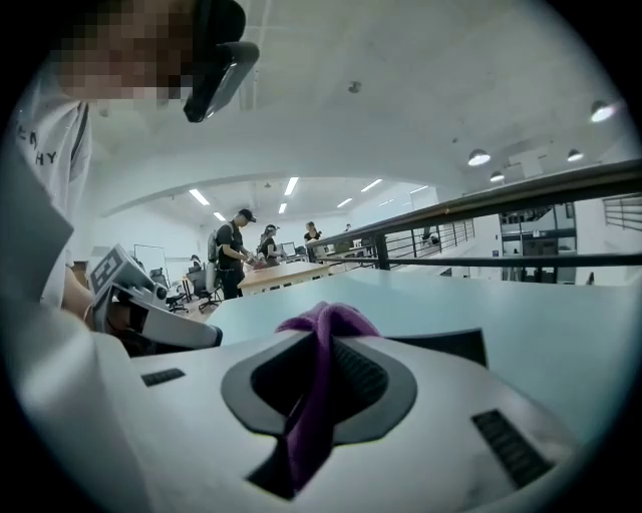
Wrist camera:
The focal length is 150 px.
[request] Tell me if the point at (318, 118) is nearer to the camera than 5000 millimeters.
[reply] Yep.
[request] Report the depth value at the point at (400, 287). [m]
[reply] 0.496 meters.
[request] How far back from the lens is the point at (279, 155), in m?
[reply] 2.115 meters.
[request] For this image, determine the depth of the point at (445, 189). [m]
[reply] 4.172 meters.
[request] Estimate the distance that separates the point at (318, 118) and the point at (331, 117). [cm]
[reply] 26.0 centimeters.
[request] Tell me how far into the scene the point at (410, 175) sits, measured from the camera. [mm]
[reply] 3136 millimeters.
